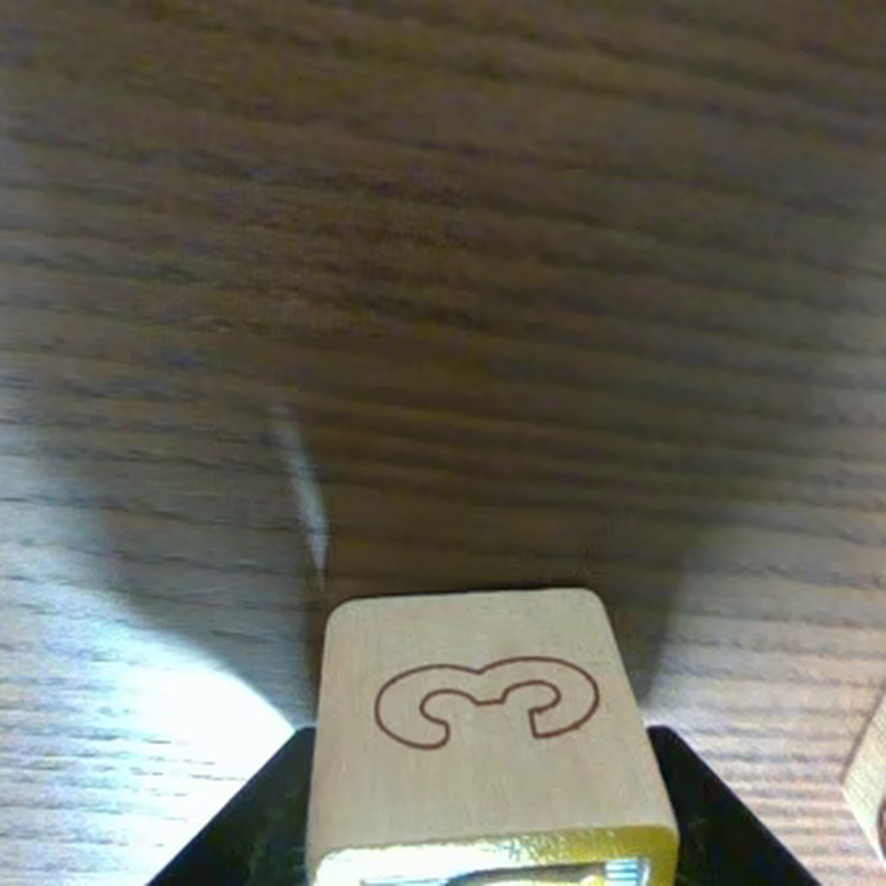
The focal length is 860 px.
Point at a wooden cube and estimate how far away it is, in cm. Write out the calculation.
Position in the image: (494, 829)
Opposite edges: (315, 769), (657, 769)
Apparent span = 657 - 315 = 342 px
True span ~ 2.9 cm
Depth = focal length * true span / apparent span = 860 * 2.9 / 342 = 7.3 cm
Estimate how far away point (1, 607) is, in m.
0.086
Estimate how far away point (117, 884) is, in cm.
10.9
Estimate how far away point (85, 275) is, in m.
0.071
